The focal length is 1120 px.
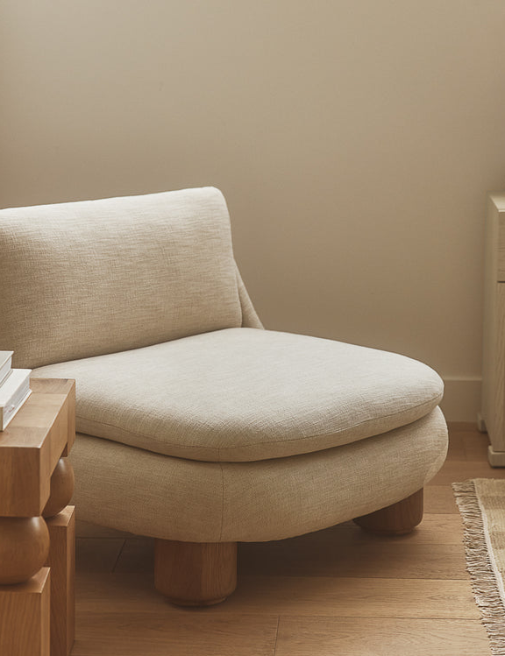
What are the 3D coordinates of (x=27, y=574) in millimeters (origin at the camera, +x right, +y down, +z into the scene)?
(-319, 350, 1588)

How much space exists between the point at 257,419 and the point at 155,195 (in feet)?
2.87

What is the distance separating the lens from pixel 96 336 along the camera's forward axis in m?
2.42

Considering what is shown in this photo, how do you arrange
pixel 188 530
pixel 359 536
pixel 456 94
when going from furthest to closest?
1. pixel 456 94
2. pixel 359 536
3. pixel 188 530

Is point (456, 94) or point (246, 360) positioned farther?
point (456, 94)

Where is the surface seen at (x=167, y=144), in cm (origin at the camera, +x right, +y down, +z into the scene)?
(-24, -52, 321)

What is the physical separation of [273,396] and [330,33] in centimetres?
138

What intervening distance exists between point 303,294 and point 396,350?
322 millimetres

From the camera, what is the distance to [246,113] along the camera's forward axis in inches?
125

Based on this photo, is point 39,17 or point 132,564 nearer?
point 132,564

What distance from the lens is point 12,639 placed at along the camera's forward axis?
5.26 feet

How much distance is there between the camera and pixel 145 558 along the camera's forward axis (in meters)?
2.36

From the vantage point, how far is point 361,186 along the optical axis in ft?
10.5

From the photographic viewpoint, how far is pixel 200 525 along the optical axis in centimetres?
201

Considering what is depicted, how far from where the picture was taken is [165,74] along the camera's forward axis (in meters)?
3.17

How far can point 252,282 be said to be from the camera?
10.8ft

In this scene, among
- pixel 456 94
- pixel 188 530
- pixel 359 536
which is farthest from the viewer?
pixel 456 94

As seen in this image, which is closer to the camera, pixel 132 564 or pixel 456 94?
pixel 132 564

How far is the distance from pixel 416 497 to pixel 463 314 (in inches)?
38.0

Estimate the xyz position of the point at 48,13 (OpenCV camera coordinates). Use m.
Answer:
(-0.57, -0.88, 3.15)

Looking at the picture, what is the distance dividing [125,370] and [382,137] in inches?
49.5

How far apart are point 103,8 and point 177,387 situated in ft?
4.68

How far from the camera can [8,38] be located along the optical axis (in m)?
3.16
